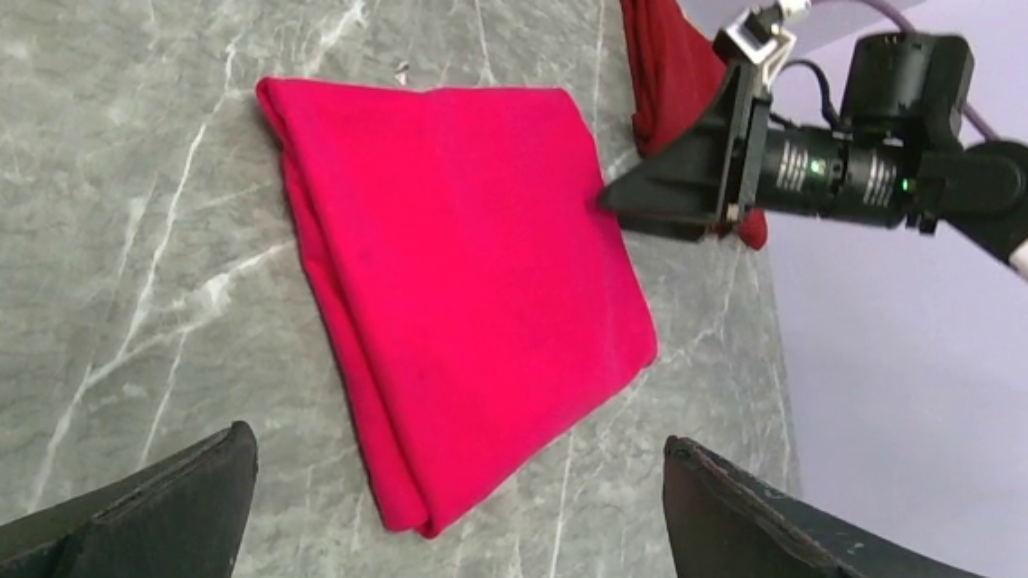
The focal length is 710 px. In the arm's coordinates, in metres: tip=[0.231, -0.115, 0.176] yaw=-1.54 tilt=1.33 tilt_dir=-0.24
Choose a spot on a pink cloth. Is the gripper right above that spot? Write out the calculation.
Pink cloth: pixel (470, 273)
Where the gripper would land: (122, 506)
Offset right in the picture ≈ 0.147 m
Offset up in the picture ≈ 0.139 m
Picture right, in the arm's axes = (cos(yaw), sin(yaw)) = (cos(-1.54), sin(-1.54)) = (0.031, -1.000)
Picture up, in the arm's axes = (-sin(yaw), cos(yaw)) = (1.000, 0.031)
Move = offset right · picture right + offset up · picture up = 0.147 · (0.031, -1.000) + 0.139 · (1.000, 0.031) = (0.144, -0.143) m
New position = tip + move = (0.231, -0.115) + (0.144, -0.143) = (0.375, -0.258) m
Distance to move = √(0.144² + (-0.143)²) = 0.203 m
Lined up (within 0.02 m)? 0.203 ≥ 0.02, so no
